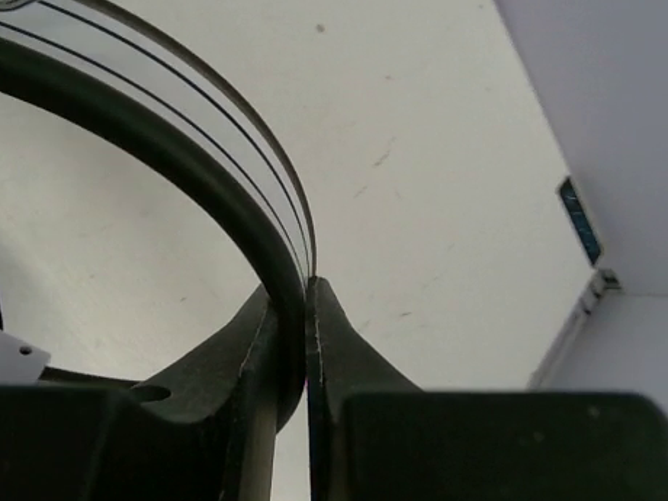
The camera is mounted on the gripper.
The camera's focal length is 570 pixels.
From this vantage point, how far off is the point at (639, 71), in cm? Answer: 52.0
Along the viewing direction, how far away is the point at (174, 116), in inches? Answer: 3.8
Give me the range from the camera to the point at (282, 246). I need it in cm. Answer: 11.3
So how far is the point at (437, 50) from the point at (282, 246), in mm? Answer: 443
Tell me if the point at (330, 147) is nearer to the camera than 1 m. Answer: Yes.
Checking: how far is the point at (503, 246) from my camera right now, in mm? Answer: 551
